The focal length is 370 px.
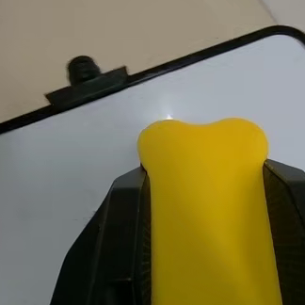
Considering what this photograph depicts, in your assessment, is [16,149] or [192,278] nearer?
[192,278]

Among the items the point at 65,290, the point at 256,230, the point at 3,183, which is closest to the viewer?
the point at 65,290

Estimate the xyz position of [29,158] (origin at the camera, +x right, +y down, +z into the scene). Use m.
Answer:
(-0.041, 0.002, 0.125)

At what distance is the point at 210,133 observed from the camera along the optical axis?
4.06 inches

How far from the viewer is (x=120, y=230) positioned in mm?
72

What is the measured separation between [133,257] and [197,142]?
0.142 feet

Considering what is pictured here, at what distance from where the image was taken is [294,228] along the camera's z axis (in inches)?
2.85

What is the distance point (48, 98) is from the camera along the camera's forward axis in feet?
0.43

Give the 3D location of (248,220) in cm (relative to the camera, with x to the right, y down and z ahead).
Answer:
(2.3, 1.6, 8.9)

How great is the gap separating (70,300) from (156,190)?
3.8 centimetres

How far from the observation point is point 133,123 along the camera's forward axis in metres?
0.13

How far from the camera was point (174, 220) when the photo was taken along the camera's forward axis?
8.9cm

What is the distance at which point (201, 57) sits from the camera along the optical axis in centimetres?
13.7

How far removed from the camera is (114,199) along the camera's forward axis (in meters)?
0.08

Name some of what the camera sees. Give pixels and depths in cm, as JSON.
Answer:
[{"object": "yellow eraser", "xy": [206, 230], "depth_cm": 8.7}, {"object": "small knob", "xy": [86, 70], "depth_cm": 13.5}]
